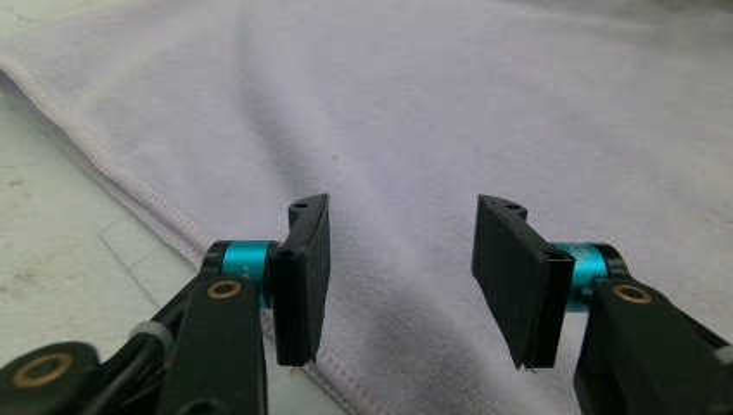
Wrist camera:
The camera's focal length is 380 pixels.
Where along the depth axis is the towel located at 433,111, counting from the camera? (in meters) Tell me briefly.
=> The towel located at 433,111 sits 0.205 meters from the camera.
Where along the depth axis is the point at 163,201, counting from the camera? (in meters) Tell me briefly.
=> The point at 163,201 sits 0.162 meters from the camera.
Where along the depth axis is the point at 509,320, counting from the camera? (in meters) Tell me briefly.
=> The point at 509,320 sits 0.082 meters from the camera.
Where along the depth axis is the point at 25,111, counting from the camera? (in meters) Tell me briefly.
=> The point at 25,111 sits 0.195 meters from the camera.
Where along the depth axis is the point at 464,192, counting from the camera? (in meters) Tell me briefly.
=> The point at 464,192 sits 0.170 meters from the camera.
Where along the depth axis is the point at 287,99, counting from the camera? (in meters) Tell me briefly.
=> The point at 287,99 sits 0.207 meters from the camera.
